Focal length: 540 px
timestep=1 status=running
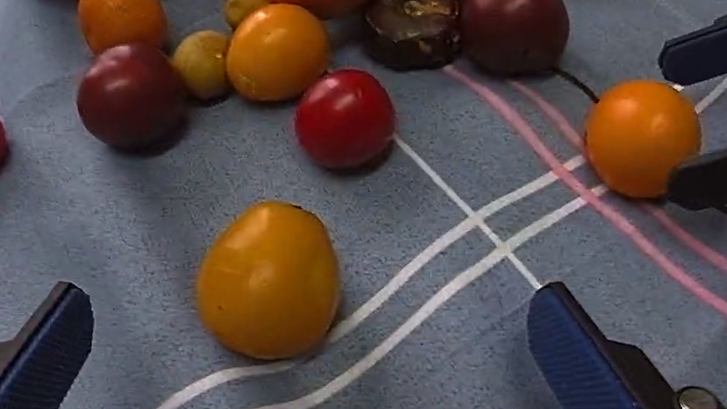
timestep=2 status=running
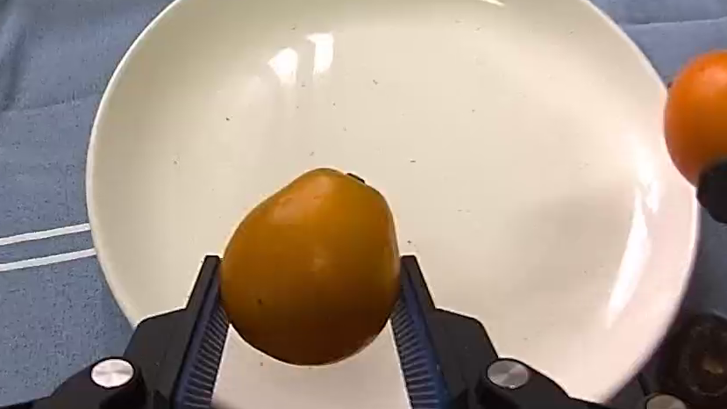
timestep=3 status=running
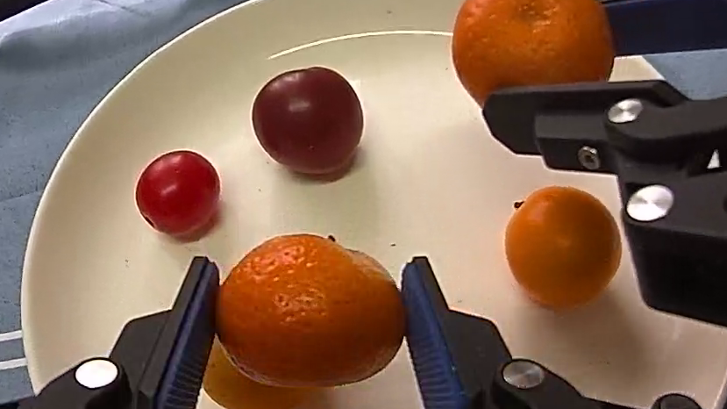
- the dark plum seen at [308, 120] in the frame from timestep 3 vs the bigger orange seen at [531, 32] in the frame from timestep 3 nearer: The bigger orange.
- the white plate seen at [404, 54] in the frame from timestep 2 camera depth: 27 cm.
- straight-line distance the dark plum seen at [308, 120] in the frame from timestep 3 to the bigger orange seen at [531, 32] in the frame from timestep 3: 9 cm.
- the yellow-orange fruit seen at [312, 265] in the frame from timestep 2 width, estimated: 4 cm.
